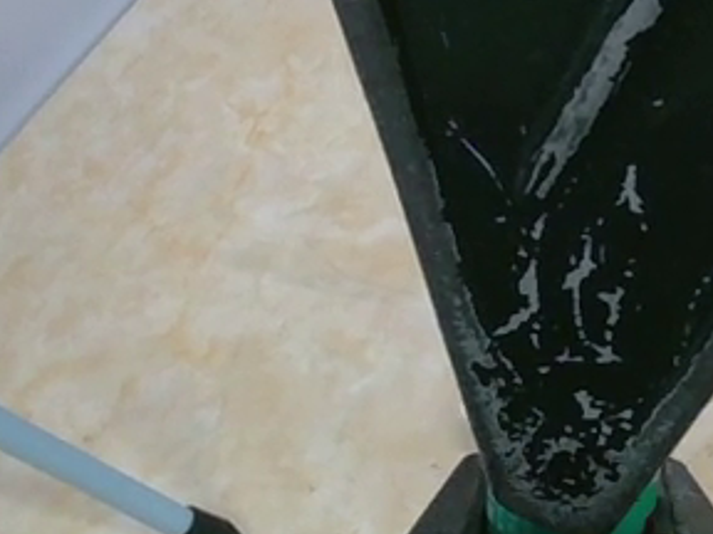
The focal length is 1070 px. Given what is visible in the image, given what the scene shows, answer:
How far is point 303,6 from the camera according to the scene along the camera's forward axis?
723mm

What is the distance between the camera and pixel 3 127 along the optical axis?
0.76 m

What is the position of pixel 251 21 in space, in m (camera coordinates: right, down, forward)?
(-0.063, -0.158, 0.733)

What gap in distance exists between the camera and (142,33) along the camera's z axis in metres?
0.77

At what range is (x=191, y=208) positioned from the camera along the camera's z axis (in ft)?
2.04

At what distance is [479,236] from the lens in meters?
0.09

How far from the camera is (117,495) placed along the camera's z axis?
16.56 inches

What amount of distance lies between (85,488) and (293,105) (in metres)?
0.30

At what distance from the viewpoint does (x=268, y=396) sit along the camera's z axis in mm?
505

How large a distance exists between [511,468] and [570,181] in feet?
0.10

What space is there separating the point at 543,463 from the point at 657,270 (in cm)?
2.3

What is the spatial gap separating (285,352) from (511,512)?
40.9cm

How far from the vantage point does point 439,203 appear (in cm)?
9.4

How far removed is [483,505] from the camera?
0.408ft

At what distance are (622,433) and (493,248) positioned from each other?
0.87 inches

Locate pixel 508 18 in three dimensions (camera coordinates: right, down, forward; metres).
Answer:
(0.012, -0.020, 0.086)

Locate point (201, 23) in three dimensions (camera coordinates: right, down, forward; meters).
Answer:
(-0.097, -0.159, 0.754)
